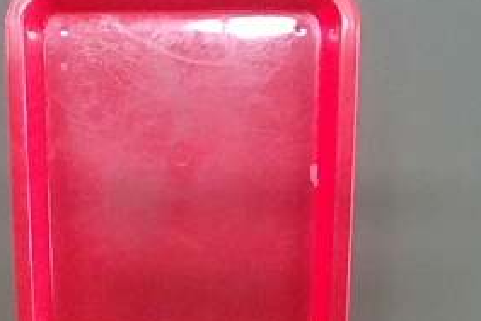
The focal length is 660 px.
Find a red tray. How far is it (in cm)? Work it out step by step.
Location: (183, 106)
Endpoints: (14, 186), (352, 186)
Size in pixels = 352 − 14 = 338 px
Real size ≈ 26.3 cm
Distance = focal length × real size ÷ size in pixels = 660 × 26.3 ÷ 338 = 51.4 cm
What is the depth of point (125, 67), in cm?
52.6
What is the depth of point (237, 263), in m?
0.549
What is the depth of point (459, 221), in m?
0.536
